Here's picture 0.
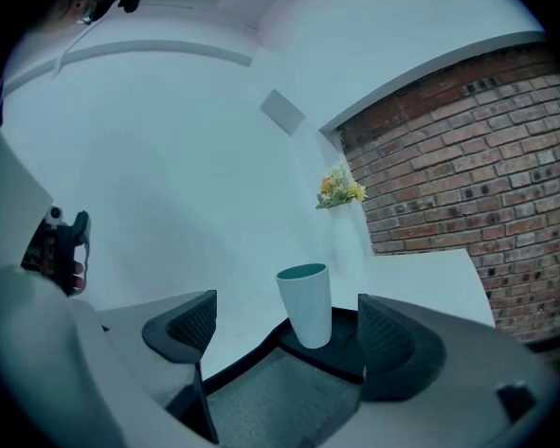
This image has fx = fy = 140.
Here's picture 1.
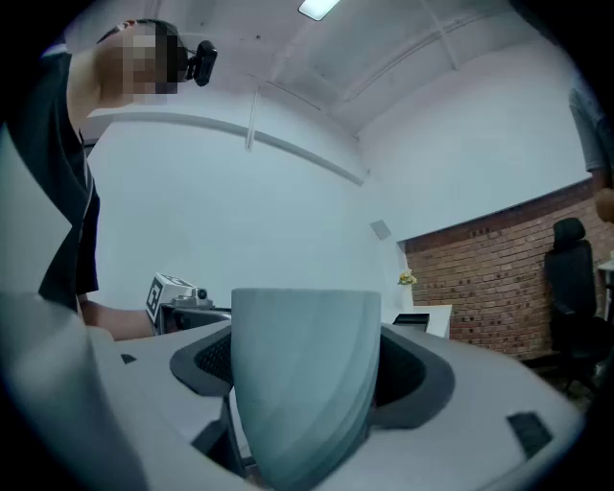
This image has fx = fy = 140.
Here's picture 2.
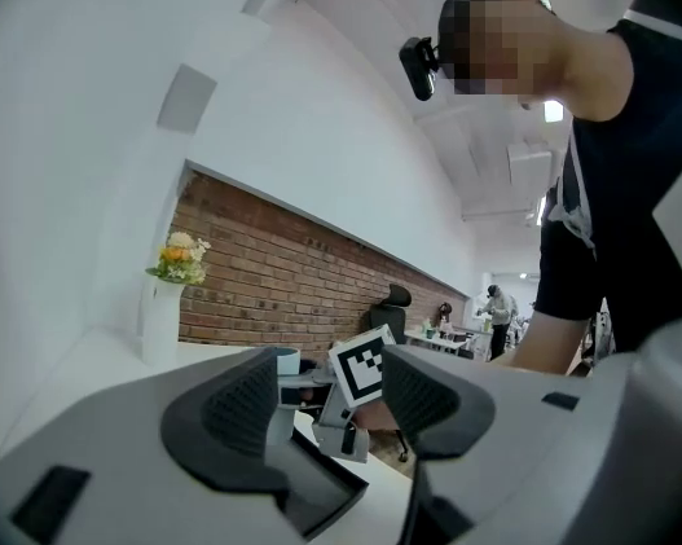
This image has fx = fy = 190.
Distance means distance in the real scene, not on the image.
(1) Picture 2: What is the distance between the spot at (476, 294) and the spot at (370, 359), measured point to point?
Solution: 5.004 metres
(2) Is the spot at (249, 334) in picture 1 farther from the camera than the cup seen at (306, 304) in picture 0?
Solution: no
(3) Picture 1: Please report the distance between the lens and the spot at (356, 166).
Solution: 1.480 metres
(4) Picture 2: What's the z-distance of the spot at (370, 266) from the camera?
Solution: 1.575 metres
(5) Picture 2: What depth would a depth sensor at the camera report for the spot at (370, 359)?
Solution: 0.193 metres
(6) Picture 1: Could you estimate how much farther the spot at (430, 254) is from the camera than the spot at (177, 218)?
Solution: 0.637 metres
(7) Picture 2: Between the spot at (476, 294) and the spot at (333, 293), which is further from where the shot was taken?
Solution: the spot at (476, 294)
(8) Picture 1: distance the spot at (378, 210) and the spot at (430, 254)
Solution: 0.697 metres
